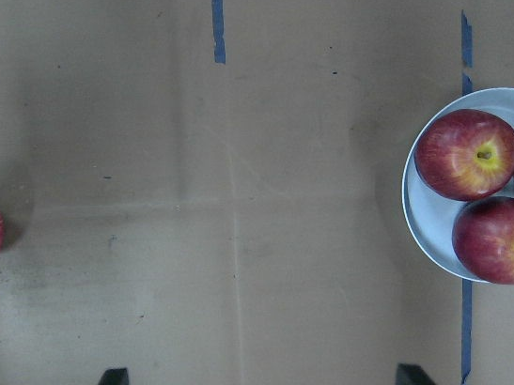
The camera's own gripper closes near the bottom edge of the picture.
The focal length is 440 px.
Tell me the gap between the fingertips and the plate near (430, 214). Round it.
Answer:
Looks like 33 centimetres.
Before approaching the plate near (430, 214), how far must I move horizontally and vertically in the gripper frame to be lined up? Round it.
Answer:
The sideways and vertical offset from the gripper's axis to the plate near (430, 214) is 18 centimetres to the right and 4 centimetres up.
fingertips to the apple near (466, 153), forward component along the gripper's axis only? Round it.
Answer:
I'd say 21 centimetres.
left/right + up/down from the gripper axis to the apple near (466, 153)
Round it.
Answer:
It's 18 centimetres to the right and 9 centimetres up.
